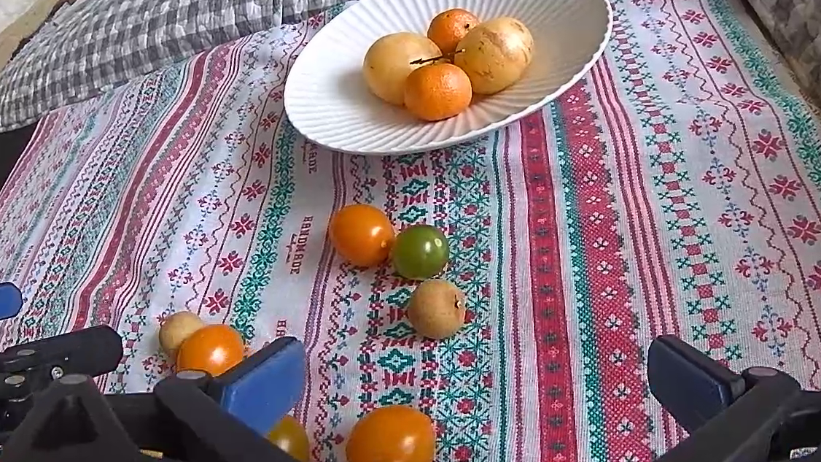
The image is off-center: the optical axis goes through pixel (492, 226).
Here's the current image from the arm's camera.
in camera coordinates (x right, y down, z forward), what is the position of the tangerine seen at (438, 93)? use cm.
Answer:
(-2.1, -6.7, 29.5)
